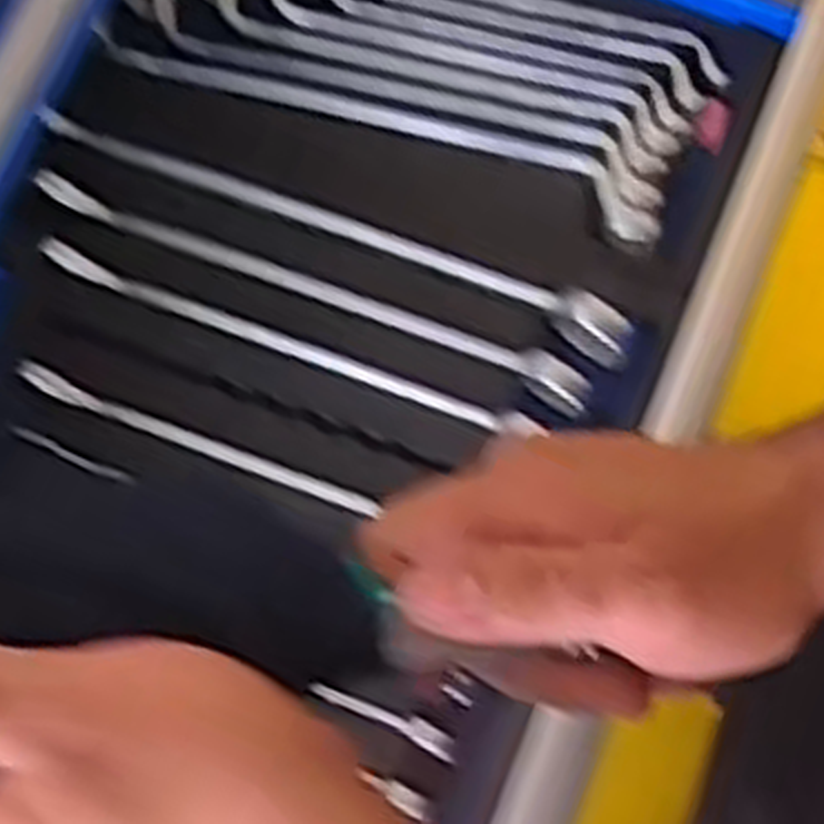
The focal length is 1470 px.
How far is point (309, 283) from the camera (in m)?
0.680
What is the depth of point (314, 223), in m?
0.684
